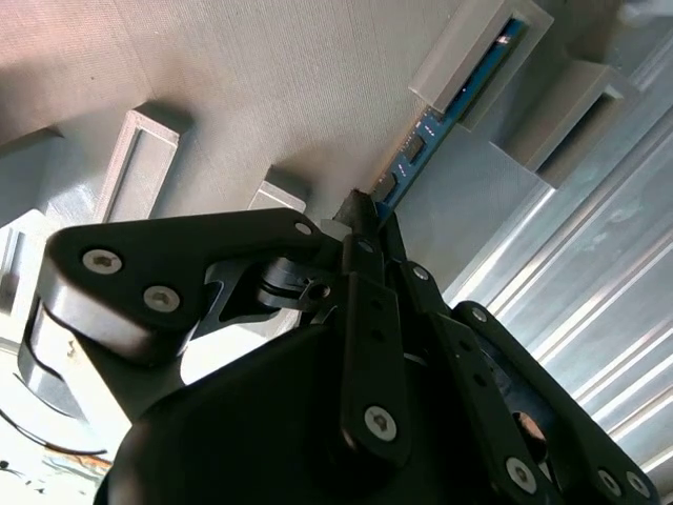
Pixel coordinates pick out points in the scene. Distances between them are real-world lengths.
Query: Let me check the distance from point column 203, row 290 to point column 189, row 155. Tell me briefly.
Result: 8.4 cm
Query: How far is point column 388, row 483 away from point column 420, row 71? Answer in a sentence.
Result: My estimate is 12.1 cm.
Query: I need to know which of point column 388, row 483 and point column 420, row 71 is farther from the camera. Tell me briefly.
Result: Looks like point column 420, row 71.
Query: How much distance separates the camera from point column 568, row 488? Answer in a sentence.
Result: Point column 568, row 488 sits about 8.0 cm away.
